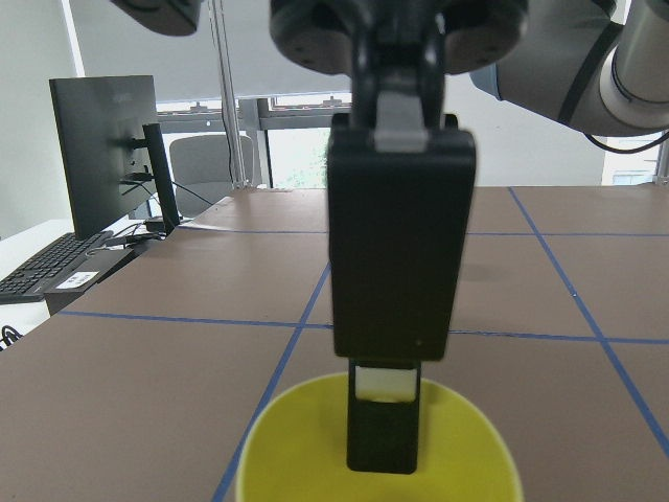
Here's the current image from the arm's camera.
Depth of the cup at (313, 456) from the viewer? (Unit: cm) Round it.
I'd say 18 centimetres.
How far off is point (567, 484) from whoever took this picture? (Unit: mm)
It's 417 millimetres away.
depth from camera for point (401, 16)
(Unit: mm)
It's about 124 millimetres away.
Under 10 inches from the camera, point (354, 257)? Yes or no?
Yes.
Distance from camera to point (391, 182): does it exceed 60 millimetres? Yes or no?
Yes.
